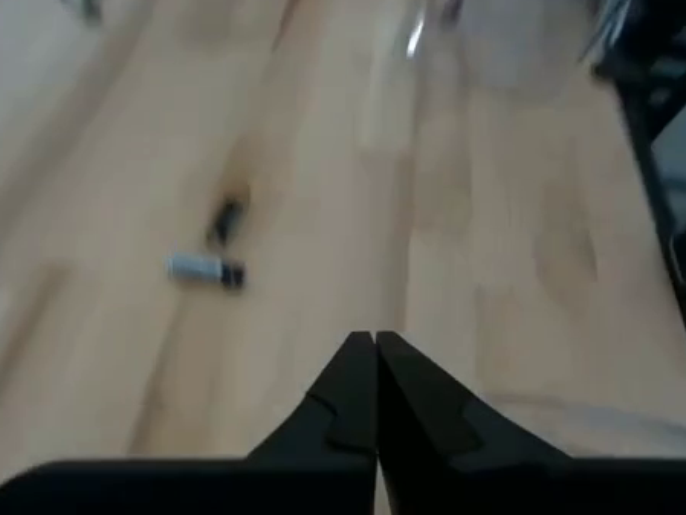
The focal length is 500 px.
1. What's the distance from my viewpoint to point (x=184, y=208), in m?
0.337 metres
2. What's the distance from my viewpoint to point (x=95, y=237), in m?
0.312 metres
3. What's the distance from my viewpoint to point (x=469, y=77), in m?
0.480 metres
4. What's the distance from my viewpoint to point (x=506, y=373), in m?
0.306 metres
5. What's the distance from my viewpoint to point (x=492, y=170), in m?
0.410 metres
